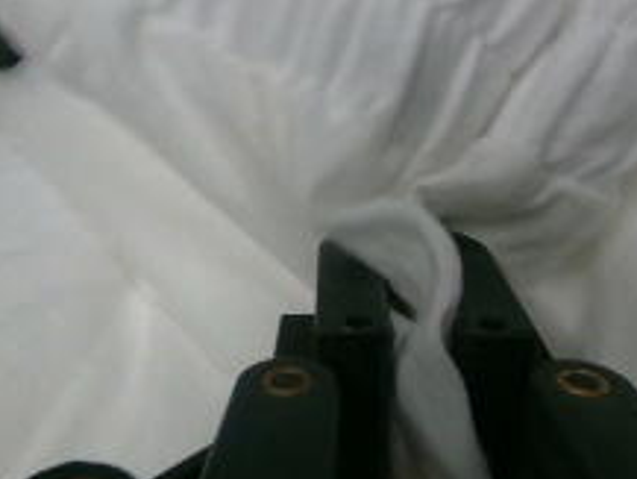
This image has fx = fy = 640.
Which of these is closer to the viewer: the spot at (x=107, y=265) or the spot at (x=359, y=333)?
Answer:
the spot at (x=359, y=333)
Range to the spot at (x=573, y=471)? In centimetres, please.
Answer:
5.9 centimetres
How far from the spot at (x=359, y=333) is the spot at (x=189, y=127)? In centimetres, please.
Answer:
7.1 centimetres
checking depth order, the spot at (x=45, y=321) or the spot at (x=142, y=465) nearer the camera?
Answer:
the spot at (x=142, y=465)
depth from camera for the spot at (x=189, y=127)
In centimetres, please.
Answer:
12.9 centimetres
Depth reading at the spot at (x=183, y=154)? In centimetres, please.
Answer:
13.3 centimetres
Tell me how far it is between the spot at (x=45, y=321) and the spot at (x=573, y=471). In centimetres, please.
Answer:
12.0 centimetres
